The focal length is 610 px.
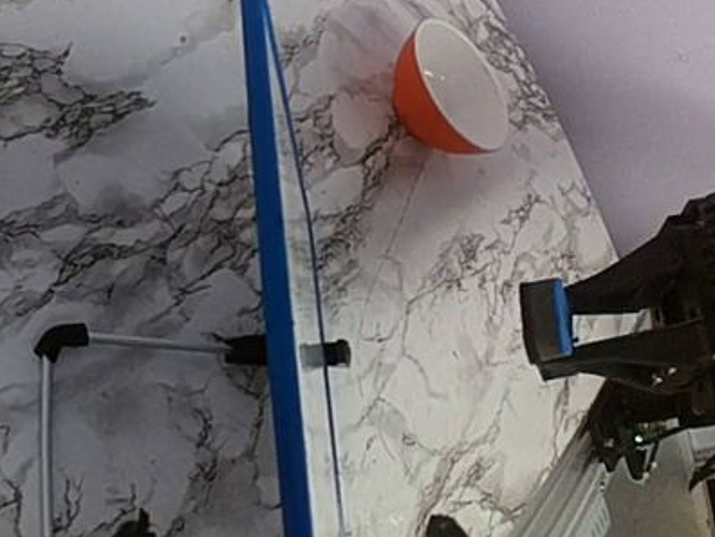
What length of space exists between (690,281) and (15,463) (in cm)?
32.0

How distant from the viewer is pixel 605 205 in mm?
803

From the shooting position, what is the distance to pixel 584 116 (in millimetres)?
779

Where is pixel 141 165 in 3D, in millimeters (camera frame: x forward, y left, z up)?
(305, 114, 54)

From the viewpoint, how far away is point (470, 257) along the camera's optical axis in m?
0.497

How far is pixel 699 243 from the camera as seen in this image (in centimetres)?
26.9

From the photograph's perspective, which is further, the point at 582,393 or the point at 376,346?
the point at 582,393

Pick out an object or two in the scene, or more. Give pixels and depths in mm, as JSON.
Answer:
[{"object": "orange bowl", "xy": [450, 87], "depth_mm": 500}]

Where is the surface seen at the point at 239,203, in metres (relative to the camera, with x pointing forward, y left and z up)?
(0.345, 0.068, 0.037)

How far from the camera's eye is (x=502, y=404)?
0.475m

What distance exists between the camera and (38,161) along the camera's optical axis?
0.864 feet

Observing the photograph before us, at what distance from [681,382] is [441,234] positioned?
23.7cm

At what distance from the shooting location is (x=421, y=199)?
47.2 centimetres

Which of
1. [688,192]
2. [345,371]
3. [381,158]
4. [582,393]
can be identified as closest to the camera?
[345,371]

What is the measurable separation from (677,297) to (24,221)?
0.316 meters

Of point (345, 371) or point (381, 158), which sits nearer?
point (345, 371)

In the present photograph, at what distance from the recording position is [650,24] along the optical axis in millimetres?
681

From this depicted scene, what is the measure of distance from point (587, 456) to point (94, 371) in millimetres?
482
